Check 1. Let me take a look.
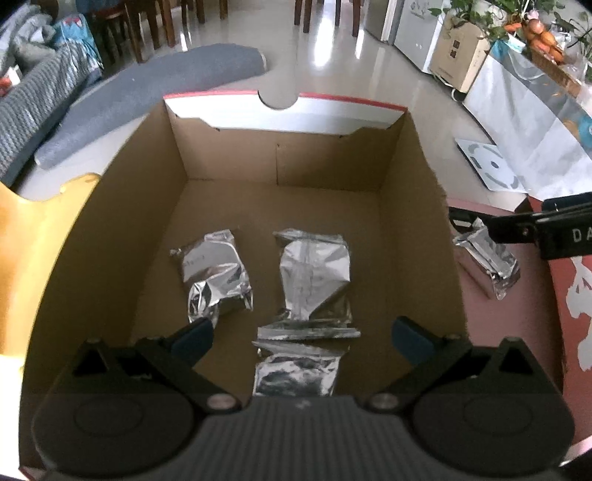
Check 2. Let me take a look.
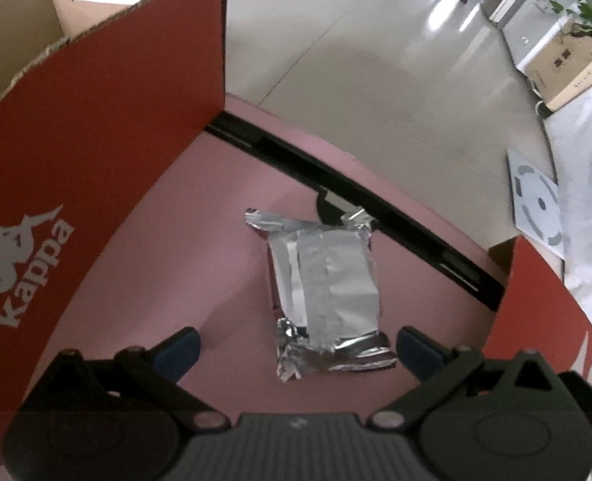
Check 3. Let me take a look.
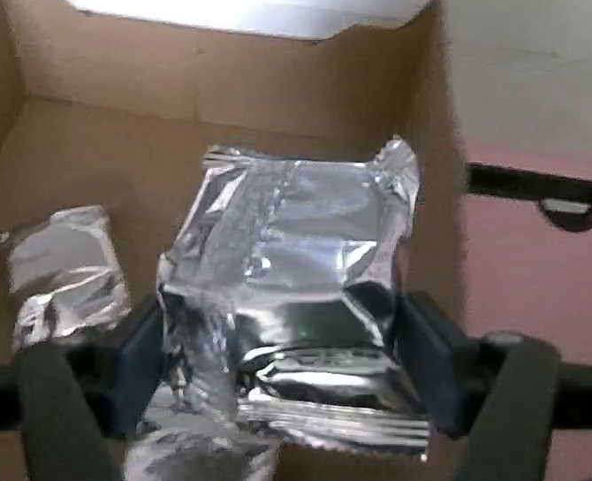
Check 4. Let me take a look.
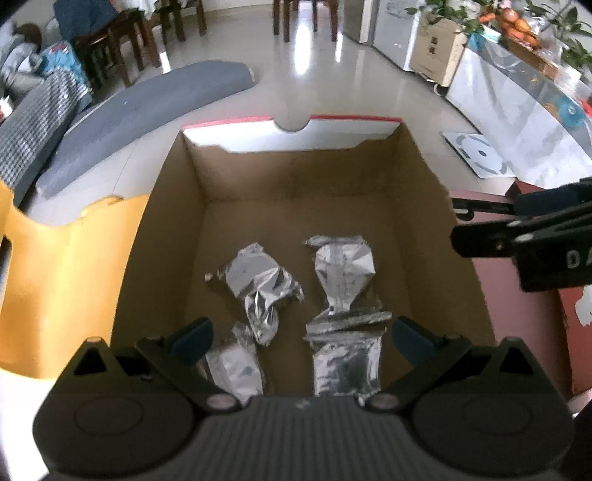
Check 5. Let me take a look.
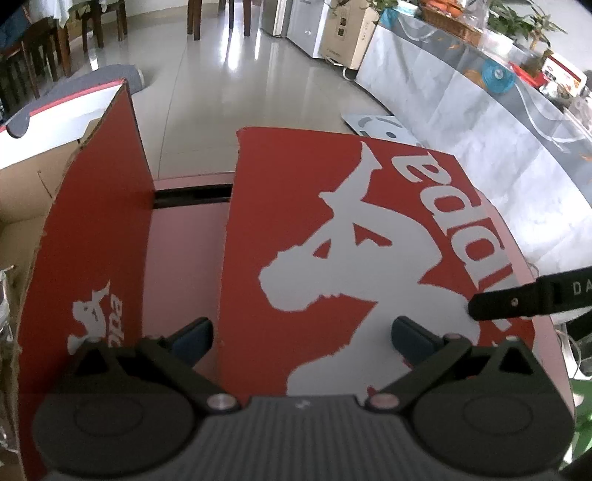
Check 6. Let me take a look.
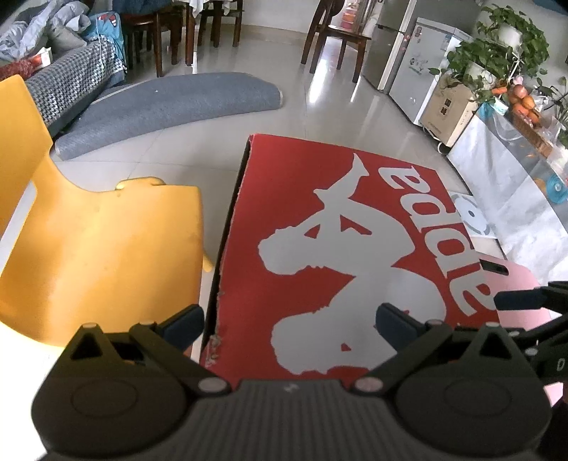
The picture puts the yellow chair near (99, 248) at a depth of 28.7 cm.
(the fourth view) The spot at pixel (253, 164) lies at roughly 28.8 cm from the camera.
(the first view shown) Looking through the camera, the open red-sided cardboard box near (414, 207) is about 19.4 cm away.
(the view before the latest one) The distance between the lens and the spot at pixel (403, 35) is 71.8 cm.
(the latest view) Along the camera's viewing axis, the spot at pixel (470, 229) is 86.0 cm out.
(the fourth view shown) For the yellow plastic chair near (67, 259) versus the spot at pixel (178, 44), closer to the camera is the yellow plastic chair near (67, 259).
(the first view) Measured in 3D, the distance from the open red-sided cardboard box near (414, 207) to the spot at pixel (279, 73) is 113.3 cm.
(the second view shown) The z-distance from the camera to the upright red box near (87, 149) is 10.6 cm.
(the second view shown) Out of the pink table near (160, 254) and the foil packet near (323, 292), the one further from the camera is the pink table.
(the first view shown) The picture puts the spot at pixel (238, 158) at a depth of 27.5 cm.
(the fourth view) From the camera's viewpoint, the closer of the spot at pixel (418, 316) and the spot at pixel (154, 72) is the spot at pixel (418, 316).
